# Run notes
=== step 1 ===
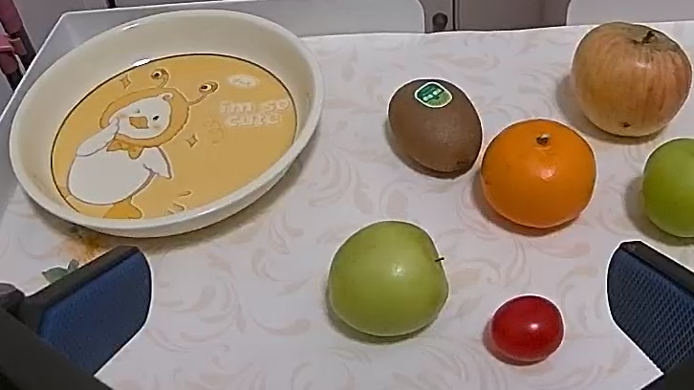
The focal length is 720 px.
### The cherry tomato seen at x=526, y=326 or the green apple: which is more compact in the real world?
the cherry tomato

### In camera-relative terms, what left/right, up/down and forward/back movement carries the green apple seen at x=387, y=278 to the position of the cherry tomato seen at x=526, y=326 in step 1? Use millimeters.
62mm right; 23mm down; 5mm back

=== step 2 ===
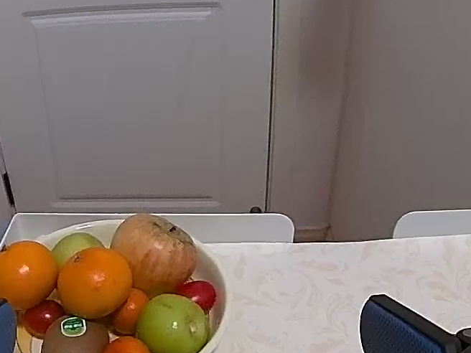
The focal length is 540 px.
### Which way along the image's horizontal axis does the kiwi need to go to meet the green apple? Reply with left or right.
right

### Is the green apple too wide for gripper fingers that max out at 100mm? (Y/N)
N

